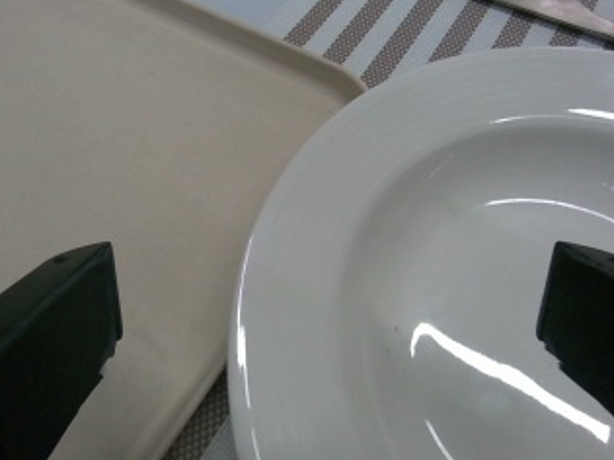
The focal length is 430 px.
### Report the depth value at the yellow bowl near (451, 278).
No yellow bowl in view, so I can't say.

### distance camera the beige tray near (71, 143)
0.177 meters

